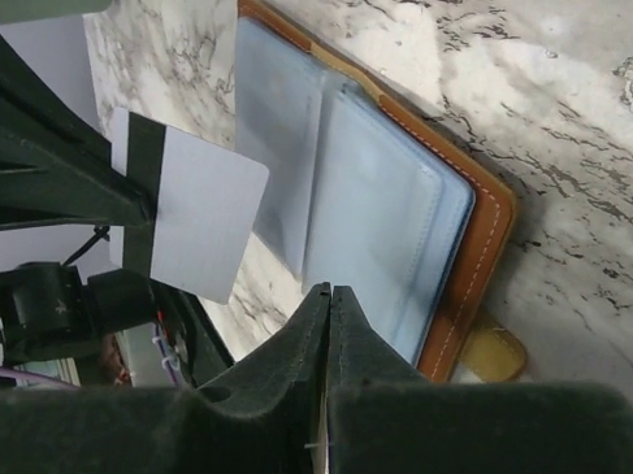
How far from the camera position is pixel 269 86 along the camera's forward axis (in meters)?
0.20

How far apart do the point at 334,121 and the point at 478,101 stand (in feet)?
0.17

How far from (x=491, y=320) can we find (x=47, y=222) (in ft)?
0.53

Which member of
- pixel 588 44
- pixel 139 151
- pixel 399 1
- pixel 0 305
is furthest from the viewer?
pixel 0 305

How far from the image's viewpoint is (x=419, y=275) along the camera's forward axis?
14.5 centimetres

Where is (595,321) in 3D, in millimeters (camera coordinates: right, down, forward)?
(64, 19, 113)

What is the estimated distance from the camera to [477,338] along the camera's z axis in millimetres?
143

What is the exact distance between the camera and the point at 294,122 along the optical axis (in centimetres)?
18.9

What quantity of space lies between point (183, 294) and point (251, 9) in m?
0.32

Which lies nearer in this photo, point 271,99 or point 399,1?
point 399,1

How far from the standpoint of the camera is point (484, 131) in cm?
12.8

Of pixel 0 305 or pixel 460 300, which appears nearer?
pixel 460 300

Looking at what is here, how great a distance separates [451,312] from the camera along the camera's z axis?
0.14m

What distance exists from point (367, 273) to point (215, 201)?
0.200 ft

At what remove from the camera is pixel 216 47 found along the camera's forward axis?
0.875ft

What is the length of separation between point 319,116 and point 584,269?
98 mm

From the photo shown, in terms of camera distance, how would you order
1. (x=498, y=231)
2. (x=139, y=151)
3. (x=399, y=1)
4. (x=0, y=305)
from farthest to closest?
(x=0, y=305), (x=139, y=151), (x=399, y=1), (x=498, y=231)

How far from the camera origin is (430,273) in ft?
0.46

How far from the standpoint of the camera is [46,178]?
18.4 cm

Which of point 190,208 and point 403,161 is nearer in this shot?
point 403,161

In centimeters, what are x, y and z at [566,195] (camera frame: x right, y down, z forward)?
(5.7, -0.9, 11.2)

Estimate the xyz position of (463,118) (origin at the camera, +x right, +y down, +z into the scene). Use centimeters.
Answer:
(3.9, -3.1, 13.3)

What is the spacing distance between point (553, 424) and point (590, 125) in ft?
0.30
